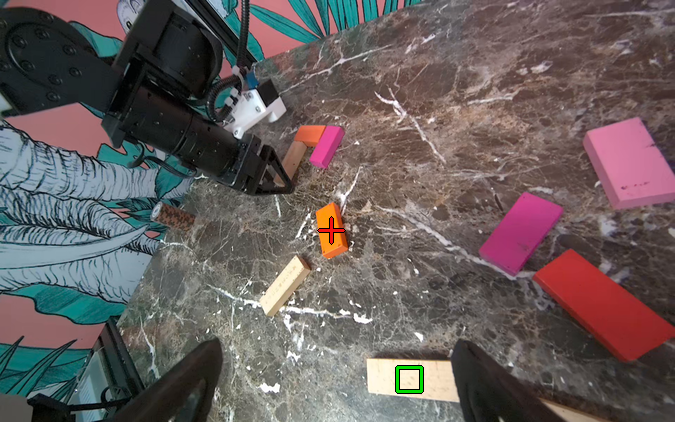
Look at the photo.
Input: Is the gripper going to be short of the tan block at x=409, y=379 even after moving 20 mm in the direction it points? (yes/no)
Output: Yes
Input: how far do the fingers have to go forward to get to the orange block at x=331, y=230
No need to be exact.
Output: 190 mm
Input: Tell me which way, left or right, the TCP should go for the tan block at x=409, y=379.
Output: Right
